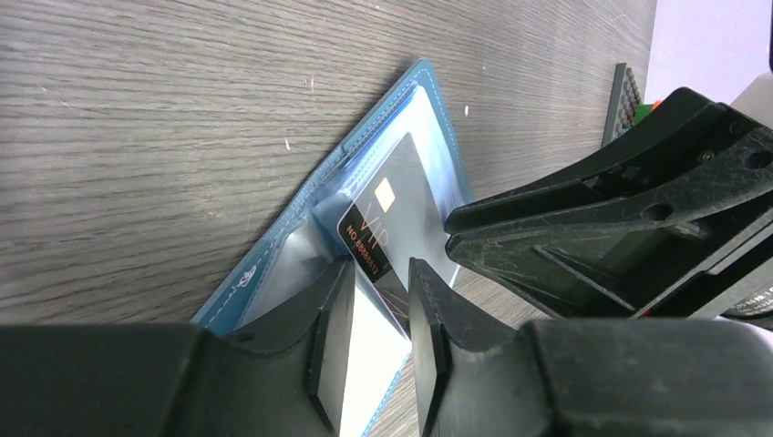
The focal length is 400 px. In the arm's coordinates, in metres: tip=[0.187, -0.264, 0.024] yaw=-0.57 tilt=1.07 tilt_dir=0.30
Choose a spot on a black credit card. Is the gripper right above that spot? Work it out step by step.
Black credit card: pixel (390, 225)
Going straight down, the gripper lands at: (372, 266)
Gap right in the image ≈ 0.009 m
Gap up in the image ≈ 0.015 m
Image right, in the arm's axes = (cos(yaw), sin(yaw)) = (cos(-0.57), sin(-0.57)) = (0.842, -0.540)
Image up, in the arm's axes = (-sin(yaw), cos(yaw)) = (0.540, 0.842)
Move = gap right × image right + gap up × image up = 0.009 × (0.842, -0.540) + 0.015 × (0.540, 0.842) = (0.016, 0.008) m
New position = tip + move = (0.187, -0.264) + (0.016, 0.008) = (0.203, -0.256) m
Length of the move = √(0.016² + 0.008²) = 0.018 m
Lined up (within 0.02 m)? 0.018 < 0.02, so yes
